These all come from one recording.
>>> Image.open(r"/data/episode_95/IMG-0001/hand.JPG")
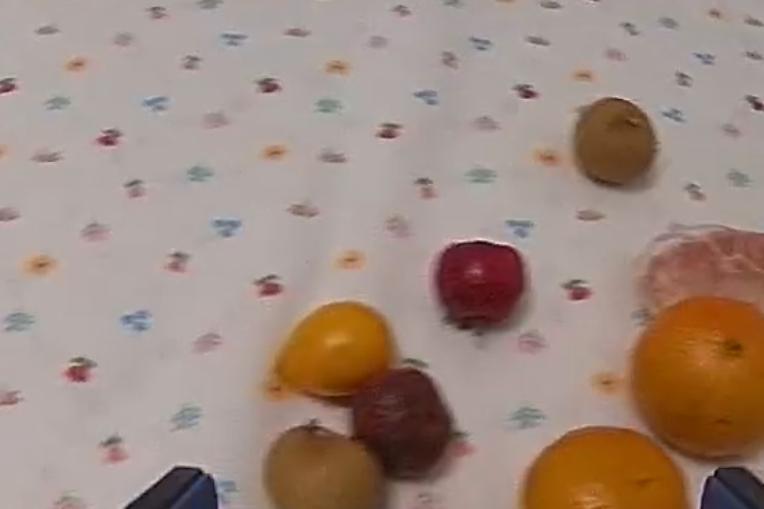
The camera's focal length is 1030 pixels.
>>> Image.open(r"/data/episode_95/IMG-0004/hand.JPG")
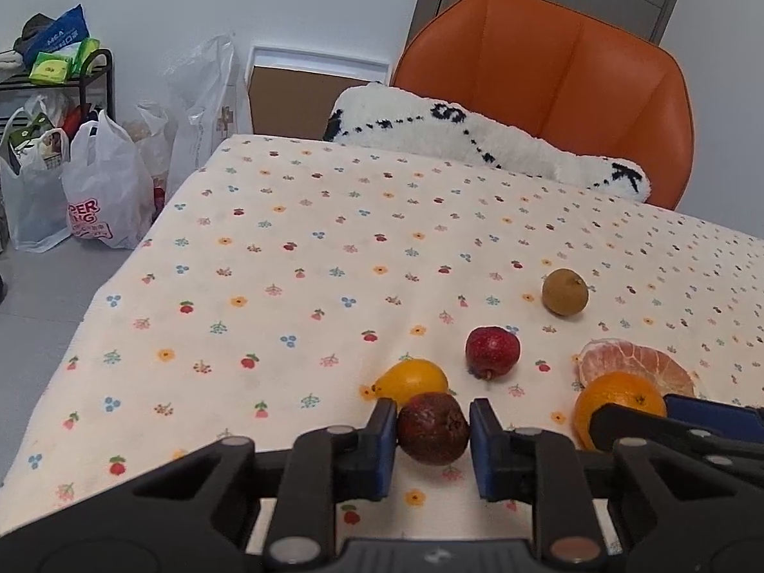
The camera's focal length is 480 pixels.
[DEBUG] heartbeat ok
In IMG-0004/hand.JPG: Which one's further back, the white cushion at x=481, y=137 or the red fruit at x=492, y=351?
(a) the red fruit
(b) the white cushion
b
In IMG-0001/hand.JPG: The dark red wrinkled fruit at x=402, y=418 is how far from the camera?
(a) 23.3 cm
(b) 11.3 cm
a
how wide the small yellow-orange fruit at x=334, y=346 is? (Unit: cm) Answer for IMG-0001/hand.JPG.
2.9 cm
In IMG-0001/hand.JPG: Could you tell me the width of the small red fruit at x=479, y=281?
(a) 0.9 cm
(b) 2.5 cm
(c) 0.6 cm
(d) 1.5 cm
b
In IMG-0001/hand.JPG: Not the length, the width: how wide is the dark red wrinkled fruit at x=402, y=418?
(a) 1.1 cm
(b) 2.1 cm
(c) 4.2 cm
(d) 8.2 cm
b
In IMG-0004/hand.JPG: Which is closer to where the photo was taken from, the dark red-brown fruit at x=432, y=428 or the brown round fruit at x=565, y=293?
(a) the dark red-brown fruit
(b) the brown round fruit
a
